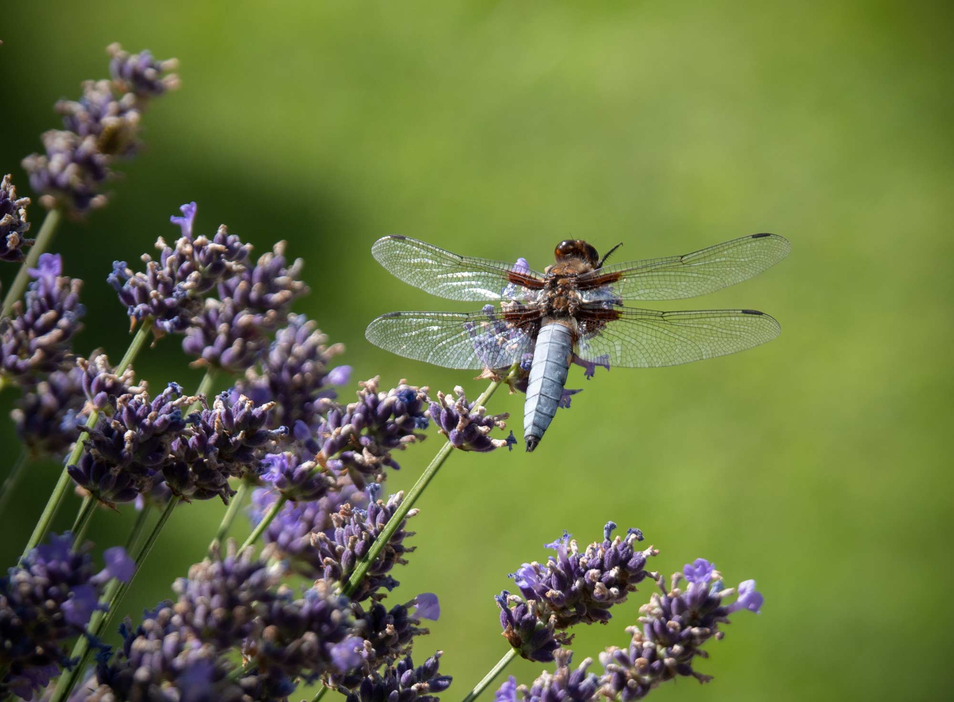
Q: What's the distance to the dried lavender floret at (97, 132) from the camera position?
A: 22.0 cm.
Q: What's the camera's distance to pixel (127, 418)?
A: 22.2 cm.
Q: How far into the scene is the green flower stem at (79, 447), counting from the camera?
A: 23.0 cm.
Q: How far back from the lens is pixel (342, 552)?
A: 23.8 cm.
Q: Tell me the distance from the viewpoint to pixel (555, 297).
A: 34.1 cm.
